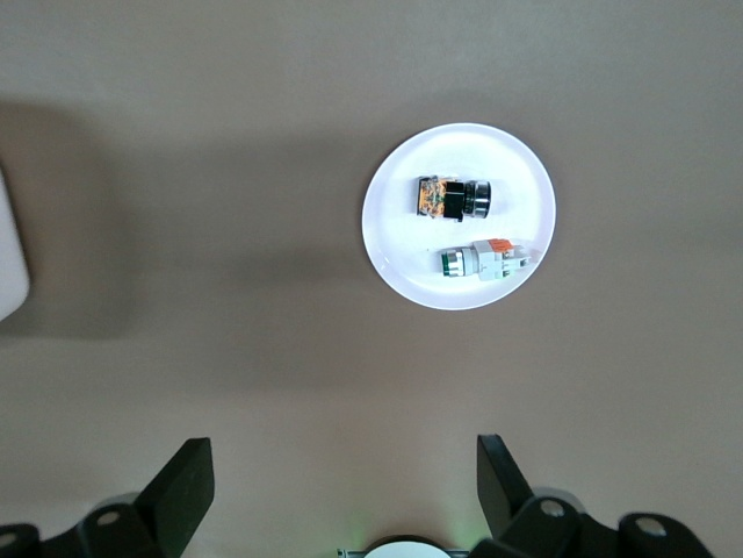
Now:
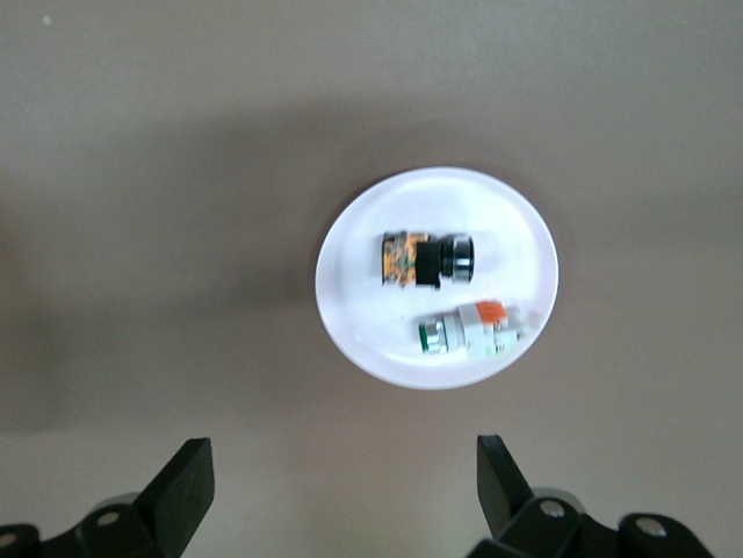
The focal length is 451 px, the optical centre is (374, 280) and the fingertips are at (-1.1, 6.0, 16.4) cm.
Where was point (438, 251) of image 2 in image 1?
[463, 191]
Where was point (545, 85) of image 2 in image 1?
[554, 66]
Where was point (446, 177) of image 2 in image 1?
[473, 132]
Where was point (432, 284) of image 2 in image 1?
[456, 217]
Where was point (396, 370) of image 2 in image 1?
[419, 293]
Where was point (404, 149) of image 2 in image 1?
[440, 109]
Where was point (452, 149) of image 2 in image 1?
[478, 111]
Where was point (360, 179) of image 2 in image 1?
[403, 132]
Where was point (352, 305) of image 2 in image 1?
[389, 235]
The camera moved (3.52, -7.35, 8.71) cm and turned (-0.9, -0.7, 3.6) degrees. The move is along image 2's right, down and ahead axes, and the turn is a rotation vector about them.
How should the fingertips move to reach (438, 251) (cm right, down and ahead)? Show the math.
In image 1: (463, 191)
Lens distortion: small
Without the rotation = (463, 191) rotated by (0.9, 0.7, -3.6) degrees = (463, 178)
Parallax in y = 178 - 251 = -73 px
Pixels from centre = 178 - 280 = -102 px
Depth = (focal length * move down - pixels from centre * move ahead) / parallax = (451 * (-7.35) - (-102) * 8.71) / (-73) = (-3314.85 - (-888.42)) / (-73) = -2426.43 / (-73) = 33.2 cm
Right of the camera = (x - centre x) * depth / focal length = (438 - 374) * 33.2 / 451 = 4.7 cm
Down from the camera = (y - centre y) * depth / focal length = (251 - 280) * 33.2 / 451 = -2.1 cm
From the fingertips = (right, down, depth) - fingertips = (4.7, -2.1, 33.2) - (-1.1, 6.0, 16.4) = (5.8, -8.1, 16.8) cm
Would closing now pinch that exact spot? no
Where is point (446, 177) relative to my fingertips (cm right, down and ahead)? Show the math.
In image 1: (473, 132)
Lens distortion: small
Without the rotation = (473, 132) rotated by (0.9, 0.7, -3.6) degrees = (470, 118)
Parallax in y = 118 - 177 = -59 px
Pixels from centre = 118 - 280 = -162 px
Depth = (focal length * move down - pixels from centre * move ahead) / parallax = (451 * (-7.35) - (-162) * 8.71) / (-59) = (-3314.85 - (-1411.02)) / (-59) = -1903.83 / (-59) = 32.3 cm
Right of the camera = (x - centre x) * depth / focal length = (446 - 374) * 32.3 / 451 = 5.2 cm
Down from the camera = (y - centre y) * depth / focal length = (177 - 280) * 32.3 / 451 = -7.4 cm
From the fingertips = (right, down, depth) - fingertips = (5.2, -7.4, 32.3) - (-1.1, 6.0, 16.4) = (6.3, -13.4, 15.9) cm
Would closing now pinch that exact spot? no
